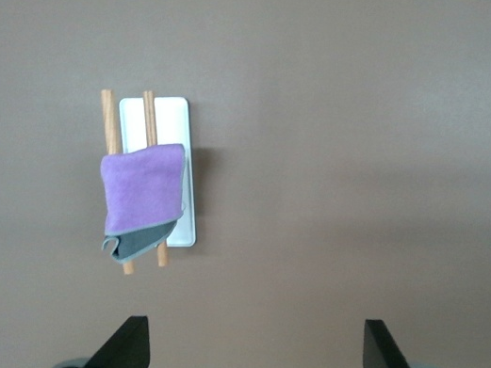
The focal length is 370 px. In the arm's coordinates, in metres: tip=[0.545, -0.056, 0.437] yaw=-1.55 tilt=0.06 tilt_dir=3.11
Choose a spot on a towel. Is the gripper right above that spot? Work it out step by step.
Towel: at (143, 188)
Spot straight below the gripper: (275, 199)
Error right in the image: about -0.164 m
Error up in the image: about 0.036 m
Image right, in the arm's axes = (cos(yaw), sin(yaw)) = (cos(-1.55), sin(-1.55)) = (0.021, -1.000)
Image up, in the arm's axes = (-sin(yaw), cos(yaw)) = (1.000, 0.021)
Move = error right * image right + error up * image up = -0.164 * (0.021, -1.000) + 0.036 * (1.000, 0.021) = (0.033, 0.165) m
New position = tip + move = (0.545, -0.056) + (0.033, 0.165) = (0.578, 0.109) m
Length of the move = sqrt(0.033^2 + 0.165^2) = 0.168 m
Lined up (within 0.02 m)? 0.168 >= 0.02, so no
